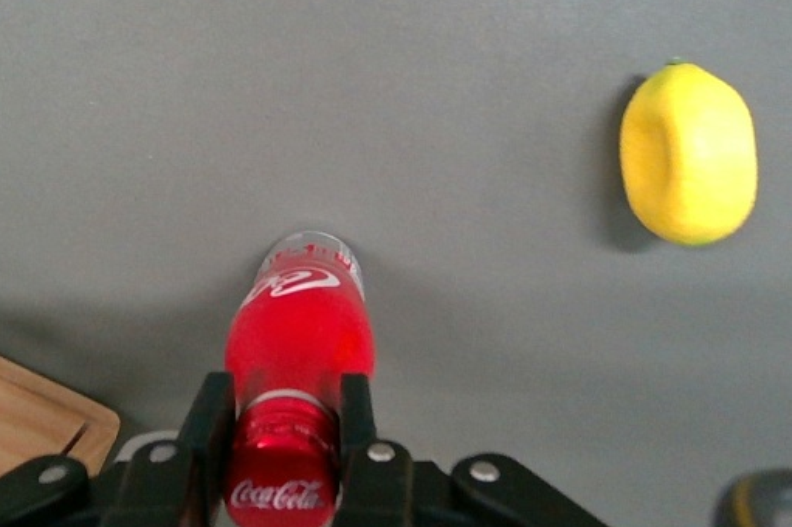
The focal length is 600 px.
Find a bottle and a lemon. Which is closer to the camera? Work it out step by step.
Bottle: pixel (299, 334), depth ~ 18.5 cm
Lemon: pixel (688, 140), depth ~ 26.3 cm
Depths: 18.5 < 26.3
Closer to the camera: bottle
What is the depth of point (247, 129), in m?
0.31
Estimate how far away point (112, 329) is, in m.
0.32
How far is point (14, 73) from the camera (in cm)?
30.1
